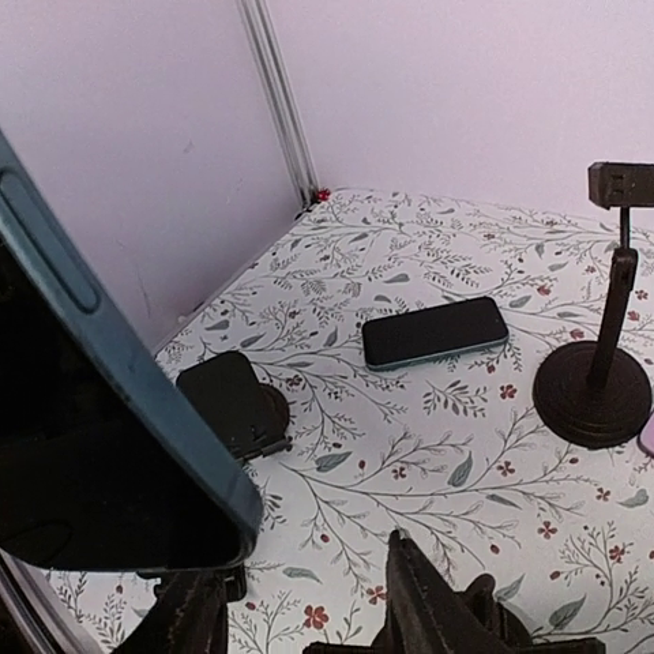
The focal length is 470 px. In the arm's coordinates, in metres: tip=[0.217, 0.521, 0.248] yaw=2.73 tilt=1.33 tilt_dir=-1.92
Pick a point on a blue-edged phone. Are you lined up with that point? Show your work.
Blue-edged phone: pixel (7, 375)
Where the gripper would land, going straight down: (304, 561)
Gap right in the picture: about -0.013 m
Gap up in the picture: about -0.008 m, after correcting for the viewing angle (in raw pixels, the point is above the landing spot)
Picture right, in the arm's axes = (cos(yaw), sin(yaw)) = (cos(2.73), sin(2.73)) = (-0.916, 0.400)
Picture up, in the arm's axes = (-sin(yaw), cos(yaw)) = (-0.400, -0.916)
Move = gap right * picture right + gap up * picture up = -0.013 * (-0.916, 0.400) + (-0.008) * (-0.400, -0.916) = (0.015, 0.002) m
Target = tip + move = (0.217, 0.521) + (0.015, 0.002) = (0.232, 0.523) m
Distance to move = sqrt(0.015^2 + 0.002^2) = 0.015 m
Lined up (within 0.02 m)? 0.015 < 0.02, so yes
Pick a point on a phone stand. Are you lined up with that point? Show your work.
Phone stand: pixel (592, 388)
Where the gripper would land, going straight down: (304, 561)
Gap right in the picture: about 0.194 m
Gap up in the picture: about 0.184 m
Picture right, in the arm's axes = (cos(yaw), sin(yaw)) = (cos(2.73), sin(2.73)) = (-0.916, 0.400)
Picture up, in the arm's axes = (-sin(yaw), cos(yaw)) = (-0.400, -0.916)
Move = gap right * picture right + gap up * picture up = 0.194 * (-0.916, 0.400) + 0.184 * (-0.400, -0.916) = (-0.251, -0.091) m
Target = tip + move = (0.217, 0.521) + (-0.251, -0.091) = (-0.034, 0.430) m
Distance to move = sqrt((-0.251)^2 + (-0.091)^2) = 0.267 m
Lined up (within 0.02 m)? 0.267 >= 0.02, so no
